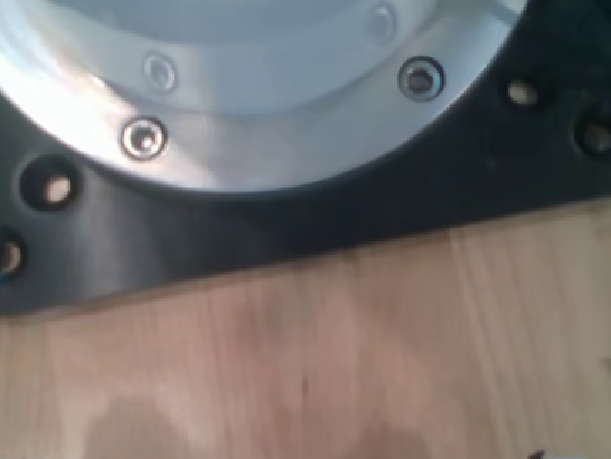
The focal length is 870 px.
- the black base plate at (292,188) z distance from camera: 15.9 centimetres
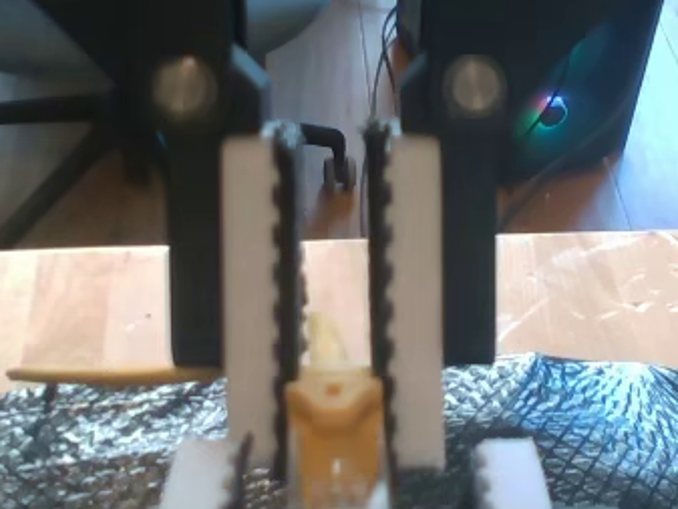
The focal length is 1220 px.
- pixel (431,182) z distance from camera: 14.0 centimetres
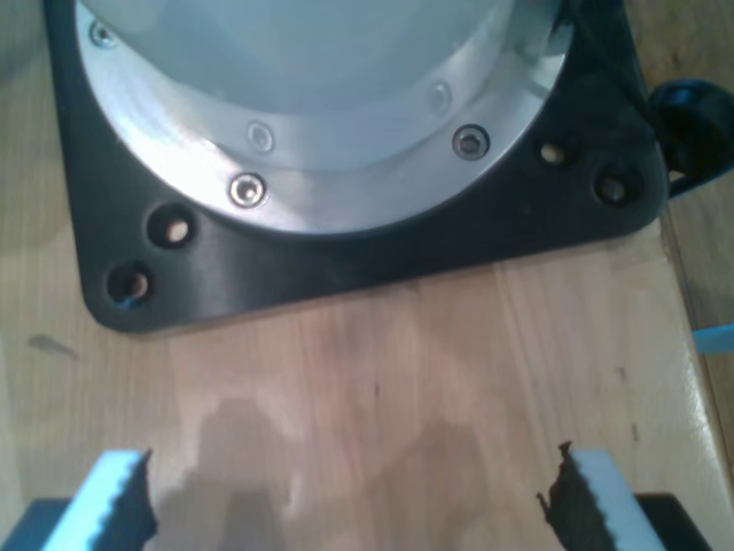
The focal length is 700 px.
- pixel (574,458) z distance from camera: 12.2 centimetres
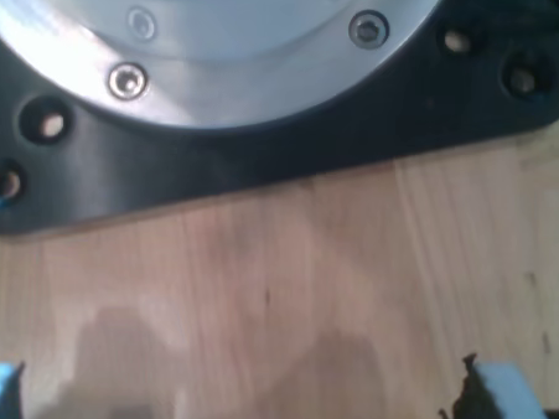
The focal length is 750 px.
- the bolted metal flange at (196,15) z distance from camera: 11.2 centimetres
